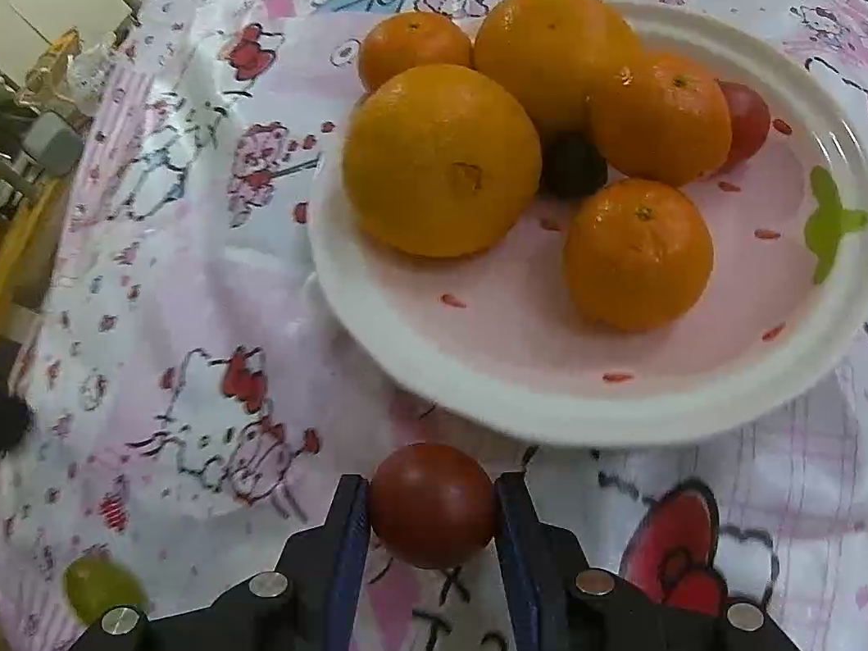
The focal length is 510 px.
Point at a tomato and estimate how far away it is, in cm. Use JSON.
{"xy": [434, 503], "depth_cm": 10.5}
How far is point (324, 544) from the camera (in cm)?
9.0
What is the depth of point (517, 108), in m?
0.139
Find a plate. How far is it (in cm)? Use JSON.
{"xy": [583, 402], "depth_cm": 12.0}
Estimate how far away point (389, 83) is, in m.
0.140
